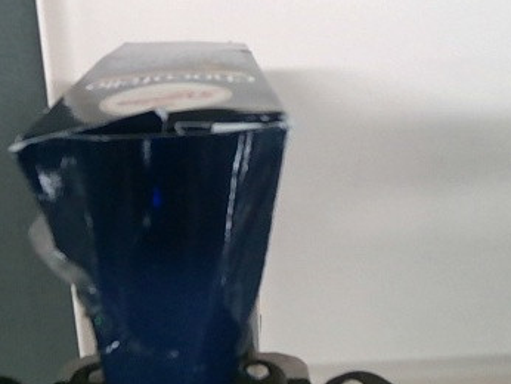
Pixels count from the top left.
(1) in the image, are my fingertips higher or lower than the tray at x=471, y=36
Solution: The fingertips are lower in the image.
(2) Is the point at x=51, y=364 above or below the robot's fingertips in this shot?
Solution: In the shot, the point at x=51, y=364 is below the robot's fingertips.
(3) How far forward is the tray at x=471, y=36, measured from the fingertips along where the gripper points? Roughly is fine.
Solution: The remaining forward travel before the fingers are even with the tray is 9 cm.
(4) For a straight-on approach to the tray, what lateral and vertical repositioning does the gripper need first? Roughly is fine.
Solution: Aligning the claw with the tray in the end effector's frame takes 12 cm to the right and 8 cm up.
